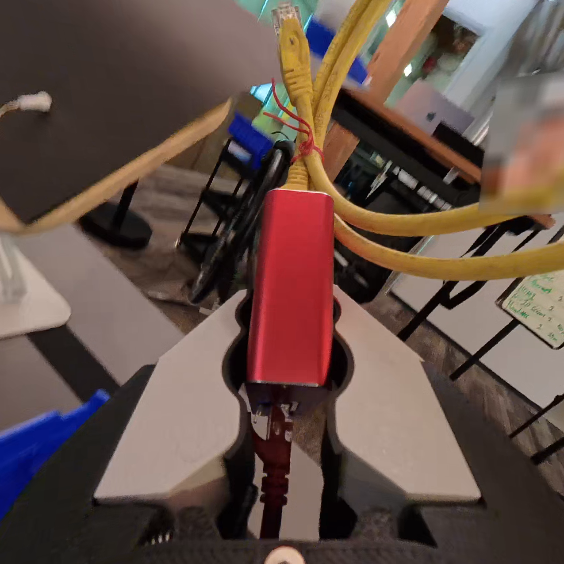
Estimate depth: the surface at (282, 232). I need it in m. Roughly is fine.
0.11 metres
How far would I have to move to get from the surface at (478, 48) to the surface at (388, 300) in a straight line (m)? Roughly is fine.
2.41 metres
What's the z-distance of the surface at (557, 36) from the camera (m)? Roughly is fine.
2.94 metres
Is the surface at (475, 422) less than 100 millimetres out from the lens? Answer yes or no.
yes
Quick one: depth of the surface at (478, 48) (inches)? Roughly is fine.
130 inches
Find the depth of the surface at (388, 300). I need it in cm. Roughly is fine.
415 centimetres
